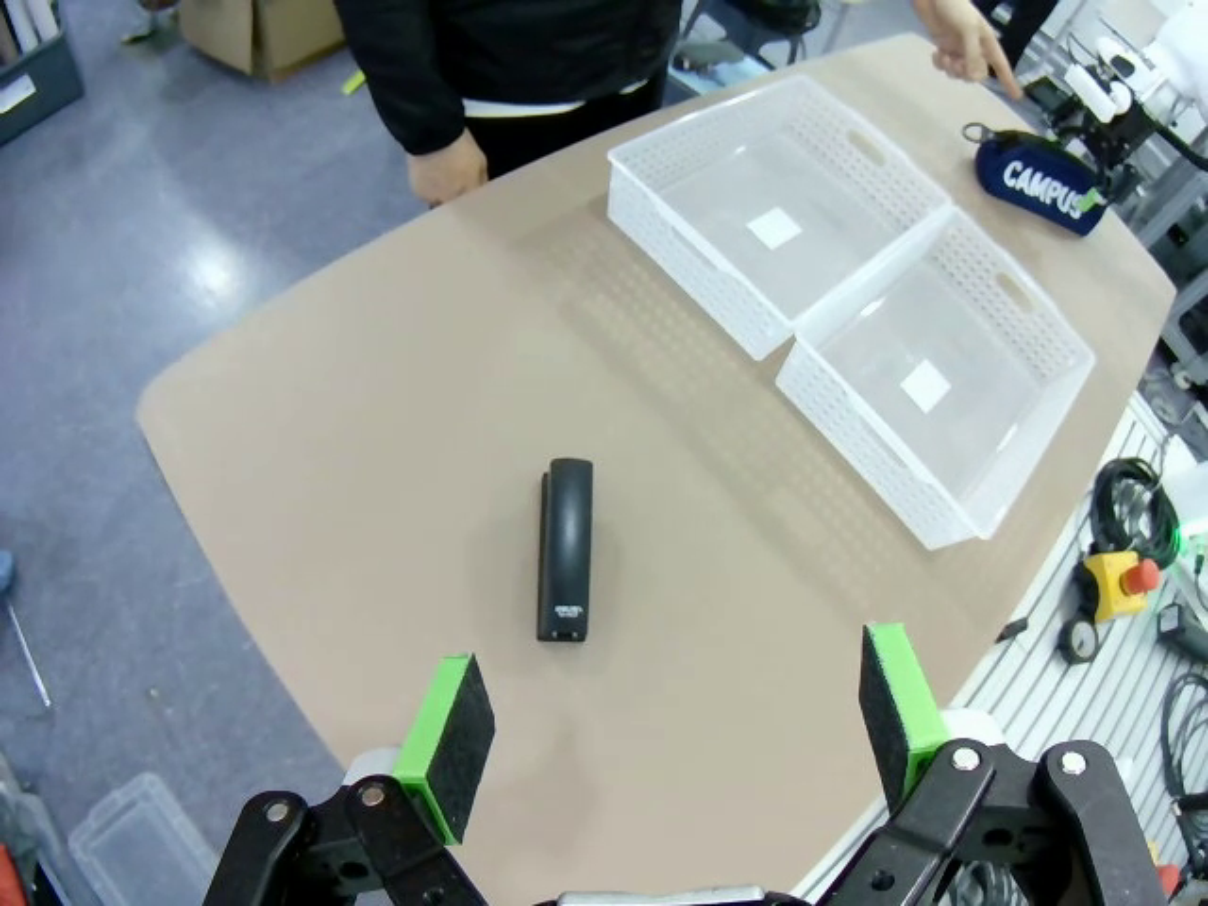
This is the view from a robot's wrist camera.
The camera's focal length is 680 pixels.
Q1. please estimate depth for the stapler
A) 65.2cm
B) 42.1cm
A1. B

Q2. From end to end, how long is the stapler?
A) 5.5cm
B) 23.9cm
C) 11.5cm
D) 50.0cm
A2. C

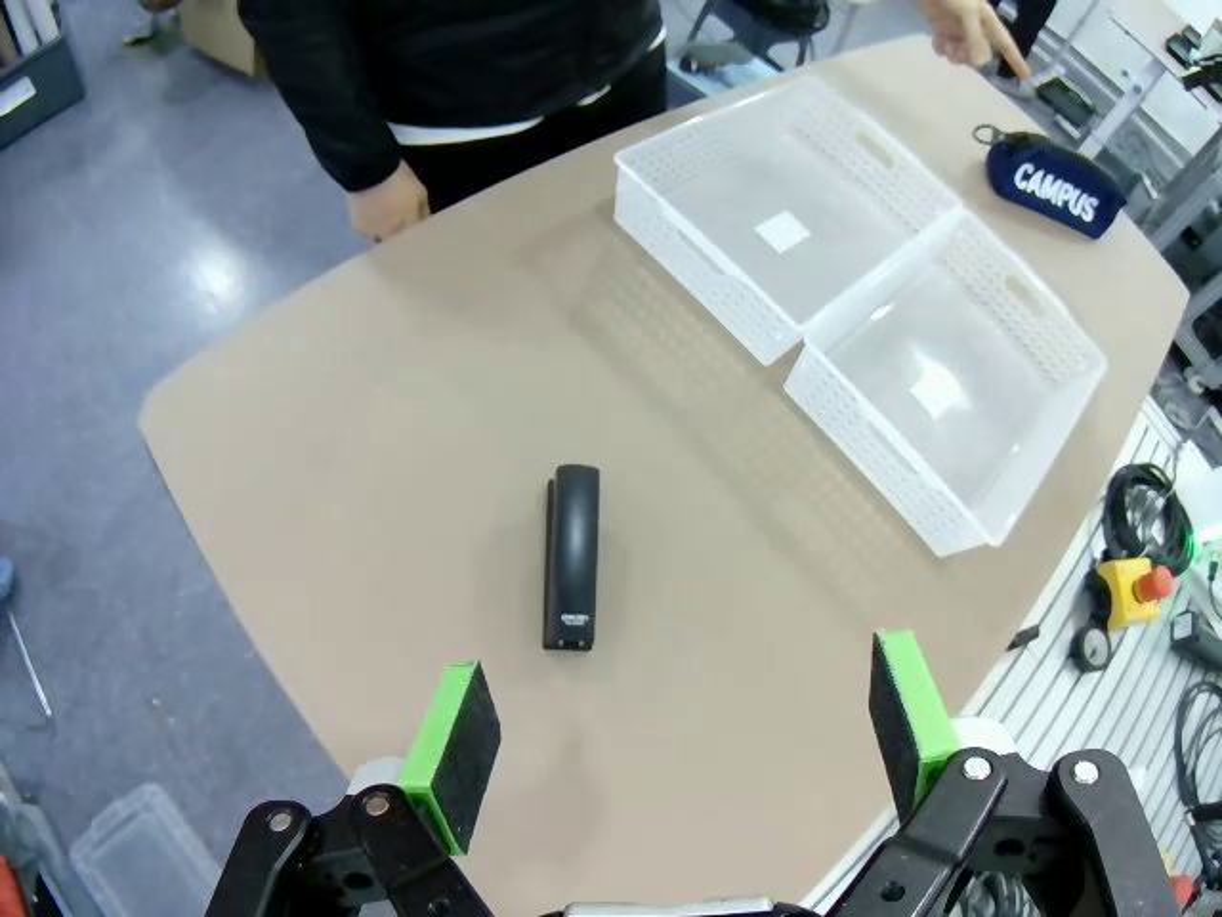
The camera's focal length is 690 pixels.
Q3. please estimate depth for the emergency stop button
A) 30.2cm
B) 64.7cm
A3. B

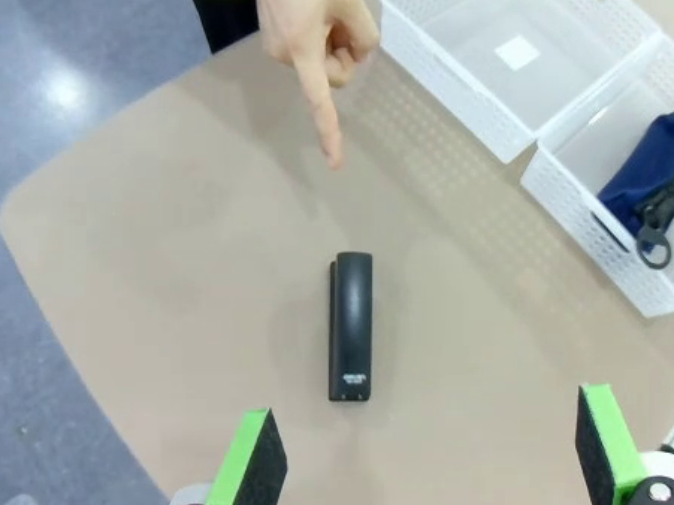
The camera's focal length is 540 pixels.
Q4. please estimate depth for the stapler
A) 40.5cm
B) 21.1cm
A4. A

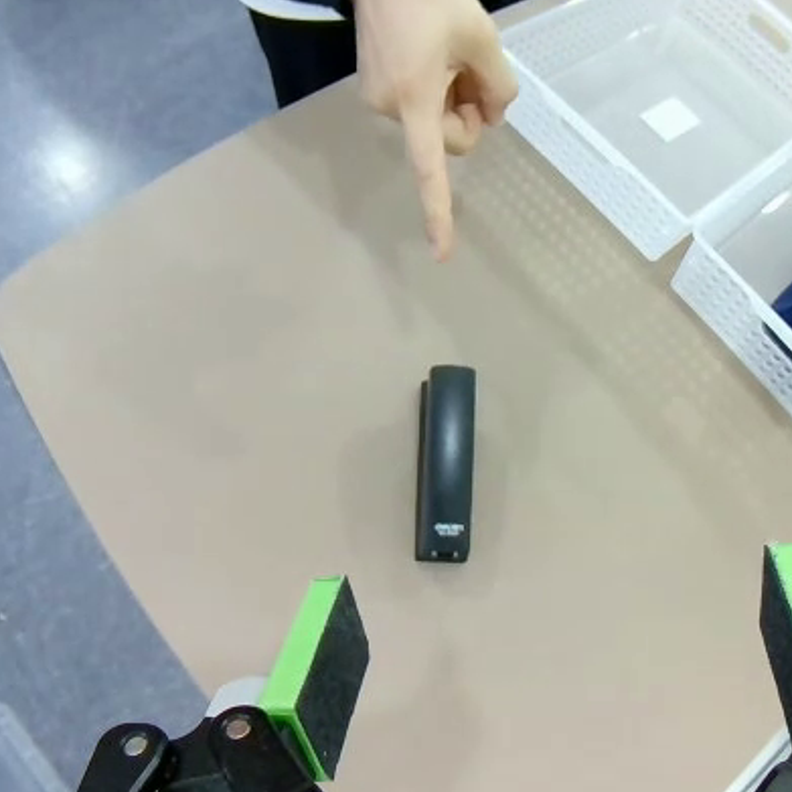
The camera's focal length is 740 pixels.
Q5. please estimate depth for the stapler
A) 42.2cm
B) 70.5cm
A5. A

